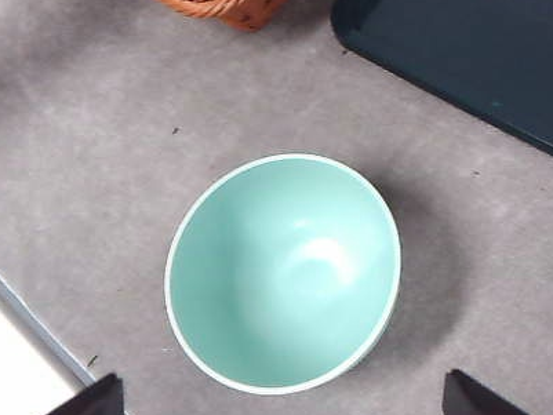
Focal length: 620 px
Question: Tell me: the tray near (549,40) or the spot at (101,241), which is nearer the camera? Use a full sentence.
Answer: Of the tray near (549,40) and the spot at (101,241), the shallower in depth is the tray near (549,40).

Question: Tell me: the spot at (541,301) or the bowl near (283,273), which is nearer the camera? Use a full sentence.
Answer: Of the spot at (541,301) and the bowl near (283,273), the shallower in depth is the spot at (541,301).

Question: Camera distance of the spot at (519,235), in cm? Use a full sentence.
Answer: The camera is separated from the spot at (519,235) by 31.7 centimetres.

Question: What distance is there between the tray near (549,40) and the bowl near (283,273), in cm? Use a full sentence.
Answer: The tray near (549,40) and the bowl near (283,273) are 19.5 centimetres apart.

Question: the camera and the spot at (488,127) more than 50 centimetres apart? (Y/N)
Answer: N.

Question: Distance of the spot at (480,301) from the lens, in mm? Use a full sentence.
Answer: The camera sees the spot at (480,301) at a depth of 311 millimetres.

